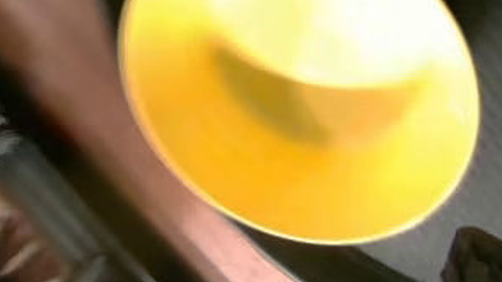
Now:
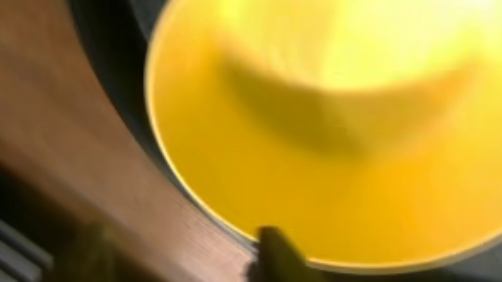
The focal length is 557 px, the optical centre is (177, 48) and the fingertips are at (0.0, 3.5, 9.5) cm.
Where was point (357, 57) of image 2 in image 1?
[325, 55]
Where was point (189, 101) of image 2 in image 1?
[175, 67]
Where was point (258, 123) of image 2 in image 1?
[238, 101]
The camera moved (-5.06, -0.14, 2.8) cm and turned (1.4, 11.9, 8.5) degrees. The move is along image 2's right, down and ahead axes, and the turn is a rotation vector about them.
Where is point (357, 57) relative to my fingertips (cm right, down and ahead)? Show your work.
Same point in image 1: (325, 55)
Lens distortion: small
Corrected for the turn = (325, 55) rotated by (-1.4, -11.9, -8.5) degrees = (207, 55)
Parallax in x = 207 - 357 = -150 px
Pixels from centre = 207 - 177 = 30 px
Depth = (focal length * move right - pixels from centre * move ahead) / parallax = (557 * (-5.06) - 30 * 2.8) / (-150) = (-2818.42 - 84) / (-150) = -2902.42 / (-150) = 19.3 cm
Right of the camera = (x - centre x) * depth / focal length = (357 - 177) * 19.3 / 557 = 6.2 cm
Down from the camera = (y - centre y) * depth / focal length = (57 - 48) * 19.3 / 557 = 0.3 cm
Offset = (right, down, depth) - fingertips = (6.2, 0.3, 19.3) - (0.0, 3.5, 9.5) = (6.2, -3.2, 9.8) cm
Between the fingers? no
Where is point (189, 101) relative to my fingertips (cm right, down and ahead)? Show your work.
Same point in image 1: (175, 67)
Lens distortion: small
Corrected for the turn = (175, 67) rotated by (-1.4, -11.9, -8.5) degrees = (62, 90)
Parallax in x = 62 - 189 = -127 px
Pixels from centre = 62 - 177 = -115 px
Depth = (focal length * move right - pixels from centre * move ahead) / parallax = (557 * (-5.06) - (-115) * 2.8) / (-127) = (-2818.42 - (-322)) / (-127) = -2496.42 / (-127) = 19.7 cm
Right of the camera = (x - centre x) * depth / focal length = (189 - 177) * 19.7 / 557 = 0.4 cm
Down from the camera = (y - centre y) * depth / focal length = (101 - 48) * 19.7 / 557 = 1.9 cm
Offset = (right, down, depth) - fingertips = (0.4, 1.9, 19.7) - (0.0, 3.5, 9.5) = (0.4, -1.6, 10.2) cm
Between the fingers? no
